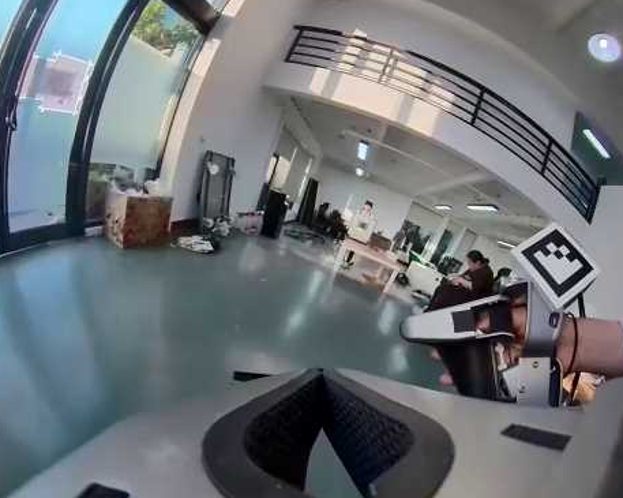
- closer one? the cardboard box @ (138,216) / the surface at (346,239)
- It looks like the cardboard box @ (138,216) is nearer.
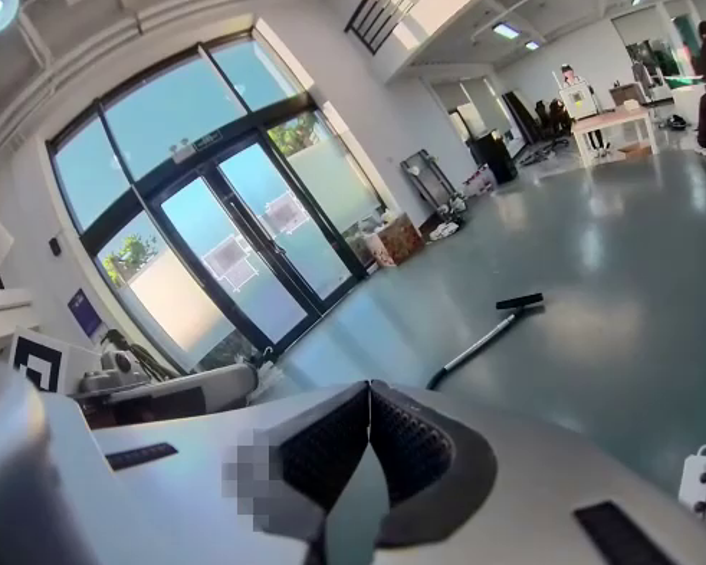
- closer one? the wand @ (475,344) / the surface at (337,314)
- It looks like the wand @ (475,344) is nearer.
